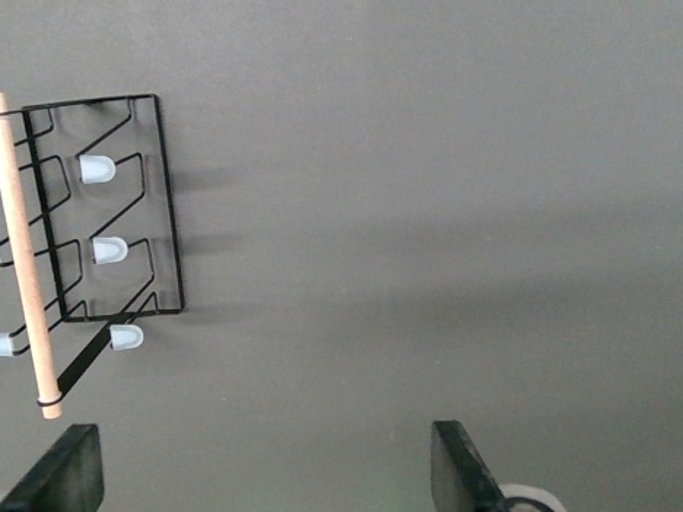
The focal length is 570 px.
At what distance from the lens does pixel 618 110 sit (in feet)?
1.82

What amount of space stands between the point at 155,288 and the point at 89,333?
0.09 meters

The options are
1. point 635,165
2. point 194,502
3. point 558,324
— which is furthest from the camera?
point 194,502

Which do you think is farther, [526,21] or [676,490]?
[676,490]

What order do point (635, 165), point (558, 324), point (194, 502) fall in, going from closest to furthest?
point (635, 165) → point (558, 324) → point (194, 502)

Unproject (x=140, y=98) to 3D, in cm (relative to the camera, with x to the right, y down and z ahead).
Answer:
(-19.4, -15.3, 53.2)

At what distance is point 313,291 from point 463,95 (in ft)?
0.80

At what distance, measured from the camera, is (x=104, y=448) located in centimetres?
63.9

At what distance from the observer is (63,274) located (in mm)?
579

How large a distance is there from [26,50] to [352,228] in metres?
0.36

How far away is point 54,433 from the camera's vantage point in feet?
2.07

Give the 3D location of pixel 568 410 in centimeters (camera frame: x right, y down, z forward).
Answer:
(25.1, 17.2, 64.6)

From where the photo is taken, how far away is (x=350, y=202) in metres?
0.57

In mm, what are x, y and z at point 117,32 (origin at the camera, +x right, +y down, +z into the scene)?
(-211, -211, 514)

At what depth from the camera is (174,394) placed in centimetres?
62.3

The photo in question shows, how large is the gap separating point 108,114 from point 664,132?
1.776 ft

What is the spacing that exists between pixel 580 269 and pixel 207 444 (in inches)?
17.69

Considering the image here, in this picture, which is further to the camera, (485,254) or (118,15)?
(485,254)

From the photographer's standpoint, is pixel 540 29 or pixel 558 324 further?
pixel 558 324

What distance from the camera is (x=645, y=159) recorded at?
57.1 cm

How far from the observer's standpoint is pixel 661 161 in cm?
57.2

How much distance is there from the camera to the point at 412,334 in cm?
61.3

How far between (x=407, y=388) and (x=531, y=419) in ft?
0.48
